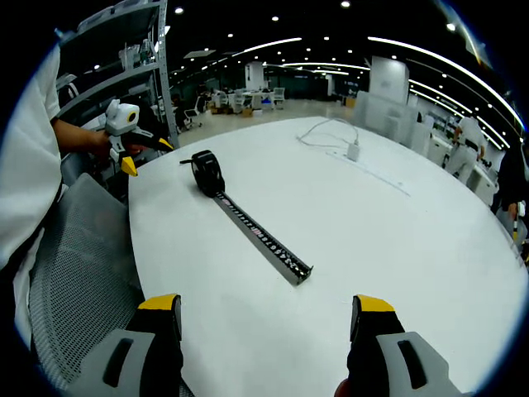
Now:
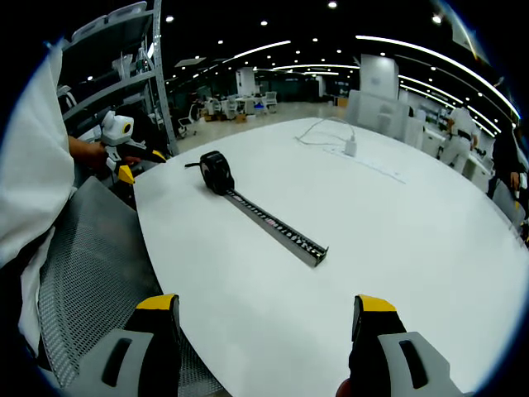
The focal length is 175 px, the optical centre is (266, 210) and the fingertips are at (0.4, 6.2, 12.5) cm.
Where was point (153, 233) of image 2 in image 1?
[142, 235]
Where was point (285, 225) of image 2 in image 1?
[271, 236]
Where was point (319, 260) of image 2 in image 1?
[301, 280]
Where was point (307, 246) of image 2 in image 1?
[291, 263]
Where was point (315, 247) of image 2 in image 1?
[300, 264]
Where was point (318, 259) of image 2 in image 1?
[300, 278]
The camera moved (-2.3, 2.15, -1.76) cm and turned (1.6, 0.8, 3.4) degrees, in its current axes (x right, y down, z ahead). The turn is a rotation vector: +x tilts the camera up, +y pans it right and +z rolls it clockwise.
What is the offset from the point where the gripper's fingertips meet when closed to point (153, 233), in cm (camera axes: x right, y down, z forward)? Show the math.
In image 1: (142, 235)
Lens distortion: too large to triangulate
Estimated depth ~ 27.4 cm
Right of the camera ~ -21.0 cm
Down from the camera ~ 4.3 cm
Offset = (right, down, depth) - fingertips = (-21.0, 4.3, 27.4) - (0.4, 6.2, 12.5) = (-21.4, -1.9, 14.9) cm
Between the fingers? no
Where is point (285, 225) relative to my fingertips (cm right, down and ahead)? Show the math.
In image 1: (271, 236)
Lens distortion: small
Corrected for the turn = (271, 236) rotated by (-1.6, -0.8, -3.4) degrees = (270, 241)
Shift in y = 241 - 225 = 16 px
Pixels from centre = 241 - 210 = 31 px
Depth = (focal length * move down - pixels from centre * move ahead) / shift = (175 * 2.15 - 31 * (-1.76)) / 16 = (376.25 - (-54.56)) / 16 = 430.81 / 16 = 26.9 cm
Right of the camera = (x - centre x) * depth / focal length = (285 - 266) * 26.9 / 175 = 2.9 cm
Down from the camera = (y - centre y) * depth / focal length = (225 - 210) * 26.9 / 175 = 2.3 cm
Offset = (right, down, depth) - fingertips = (2.9, 2.3, 26.9) - (0.4, 6.2, 12.5) = (2.5, -3.9, 14.4) cm
Between the fingers? no
